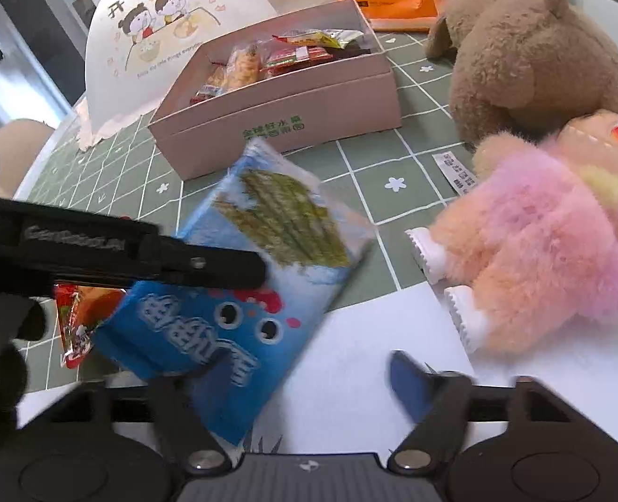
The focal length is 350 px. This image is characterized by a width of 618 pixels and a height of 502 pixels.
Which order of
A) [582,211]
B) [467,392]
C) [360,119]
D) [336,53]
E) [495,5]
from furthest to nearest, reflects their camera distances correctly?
[336,53]
[360,119]
[495,5]
[582,211]
[467,392]

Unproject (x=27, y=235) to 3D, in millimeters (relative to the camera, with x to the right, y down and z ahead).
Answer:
(-86, -6, 81)

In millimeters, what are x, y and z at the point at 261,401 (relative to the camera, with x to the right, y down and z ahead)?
(-24, 76, 163)

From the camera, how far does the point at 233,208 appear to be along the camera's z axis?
0.573ft

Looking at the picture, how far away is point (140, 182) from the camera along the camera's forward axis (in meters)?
0.339

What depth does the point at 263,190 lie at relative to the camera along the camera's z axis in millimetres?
181

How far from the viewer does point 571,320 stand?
141 mm

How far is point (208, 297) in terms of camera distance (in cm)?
16.2

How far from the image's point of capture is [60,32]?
101.37 inches

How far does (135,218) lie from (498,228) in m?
0.300

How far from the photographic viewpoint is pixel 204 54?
0.375 metres

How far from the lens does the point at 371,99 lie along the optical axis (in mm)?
244

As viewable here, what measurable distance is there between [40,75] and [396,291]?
11.771 ft

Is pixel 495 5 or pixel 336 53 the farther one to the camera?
pixel 336 53

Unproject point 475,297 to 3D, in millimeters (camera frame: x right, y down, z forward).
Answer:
(76, 21, 147)

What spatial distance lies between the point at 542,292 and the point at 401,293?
0.077 m

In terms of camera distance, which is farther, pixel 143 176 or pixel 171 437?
pixel 143 176

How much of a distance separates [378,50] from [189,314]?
23.0 cm

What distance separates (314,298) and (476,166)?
116mm

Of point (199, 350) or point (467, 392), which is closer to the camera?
point (467, 392)

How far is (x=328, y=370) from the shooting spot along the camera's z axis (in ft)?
0.559

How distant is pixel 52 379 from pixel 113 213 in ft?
0.583

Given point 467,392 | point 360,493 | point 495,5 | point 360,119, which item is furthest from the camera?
point 360,119
